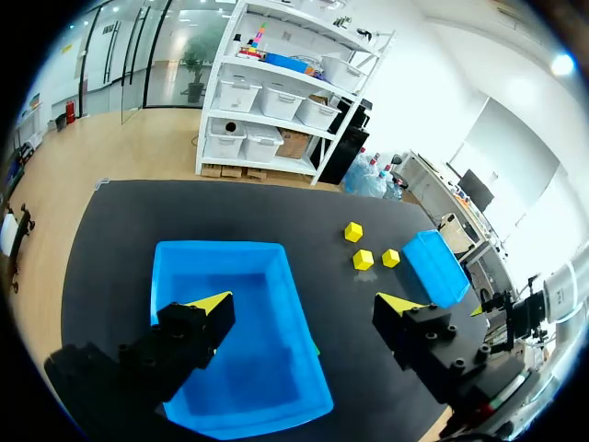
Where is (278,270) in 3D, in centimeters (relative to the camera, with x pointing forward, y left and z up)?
(25.5, 3.4, -6.1)

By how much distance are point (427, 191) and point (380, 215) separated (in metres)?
3.078

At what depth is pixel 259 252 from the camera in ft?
0.827

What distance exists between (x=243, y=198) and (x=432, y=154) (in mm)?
3533

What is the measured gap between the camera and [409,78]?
1633mm

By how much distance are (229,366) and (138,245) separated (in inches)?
9.18

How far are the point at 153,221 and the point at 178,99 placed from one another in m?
2.963

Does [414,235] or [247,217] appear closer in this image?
[247,217]

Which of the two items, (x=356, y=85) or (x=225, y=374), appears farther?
(x=356, y=85)

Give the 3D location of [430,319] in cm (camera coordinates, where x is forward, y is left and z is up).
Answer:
(6.1, -5.2, -3.9)

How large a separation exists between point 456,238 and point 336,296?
1.965 meters

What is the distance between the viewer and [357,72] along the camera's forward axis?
3.547 ft

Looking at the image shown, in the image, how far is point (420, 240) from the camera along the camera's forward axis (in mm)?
448

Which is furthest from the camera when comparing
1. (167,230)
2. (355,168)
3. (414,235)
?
(355,168)

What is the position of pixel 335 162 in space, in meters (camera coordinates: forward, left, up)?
(1.858, -0.321, 0.627)

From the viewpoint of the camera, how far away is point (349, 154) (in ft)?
5.974

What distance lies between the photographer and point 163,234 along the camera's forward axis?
0.873 ft

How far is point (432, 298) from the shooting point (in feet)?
1.332

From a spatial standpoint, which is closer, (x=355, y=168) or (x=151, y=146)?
(x=151, y=146)

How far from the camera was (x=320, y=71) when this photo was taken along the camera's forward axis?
1175 mm

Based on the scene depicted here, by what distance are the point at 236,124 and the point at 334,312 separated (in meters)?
1.440

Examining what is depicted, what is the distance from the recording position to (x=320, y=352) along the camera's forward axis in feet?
0.801

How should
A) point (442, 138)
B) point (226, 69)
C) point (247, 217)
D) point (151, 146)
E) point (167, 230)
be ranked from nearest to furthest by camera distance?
point (167, 230), point (247, 217), point (226, 69), point (151, 146), point (442, 138)
